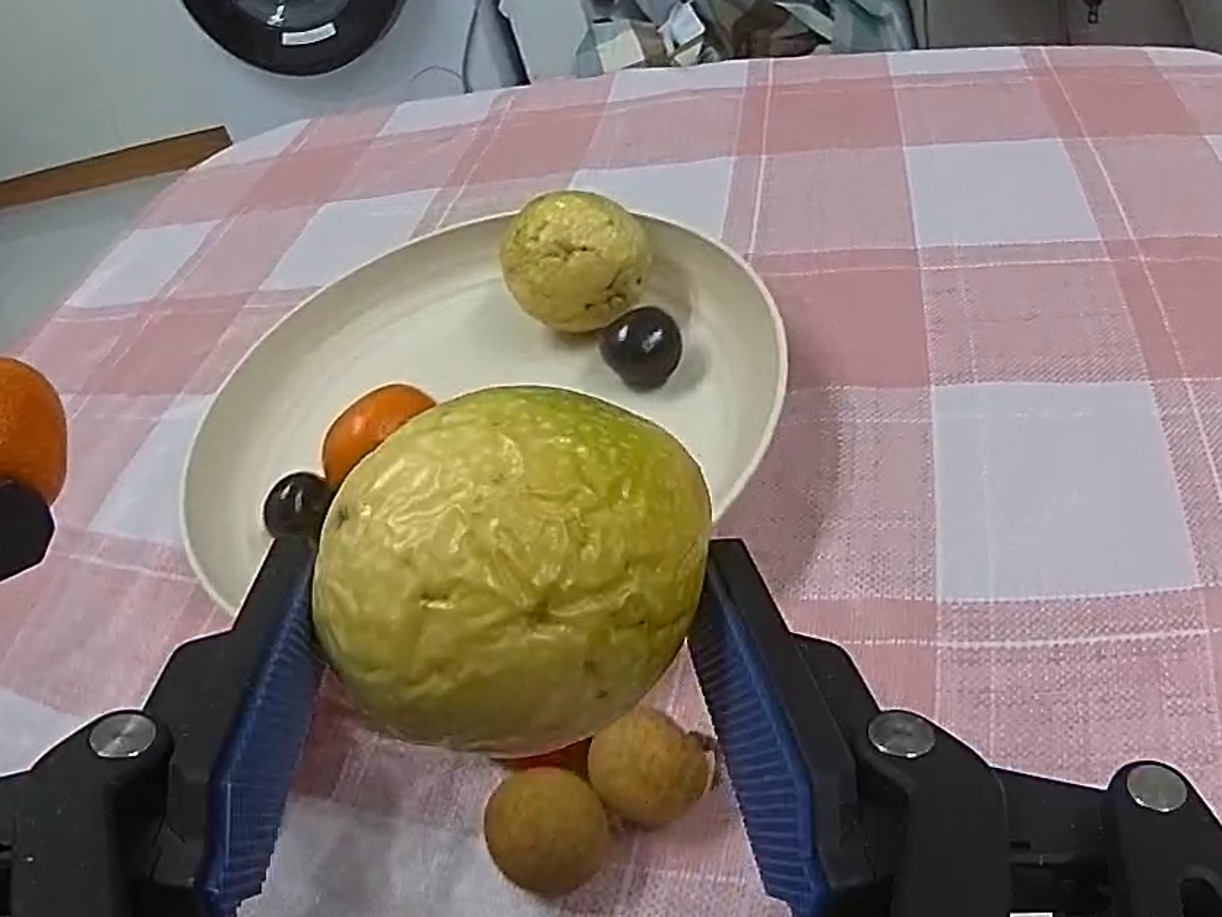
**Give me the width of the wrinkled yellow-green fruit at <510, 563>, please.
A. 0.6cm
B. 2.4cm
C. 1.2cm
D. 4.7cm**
D.

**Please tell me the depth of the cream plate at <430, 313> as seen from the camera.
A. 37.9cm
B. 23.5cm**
A.

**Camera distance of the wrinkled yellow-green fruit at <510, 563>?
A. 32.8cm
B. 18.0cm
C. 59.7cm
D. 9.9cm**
D.

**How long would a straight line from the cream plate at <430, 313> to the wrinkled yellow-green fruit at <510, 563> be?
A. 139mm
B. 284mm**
B.

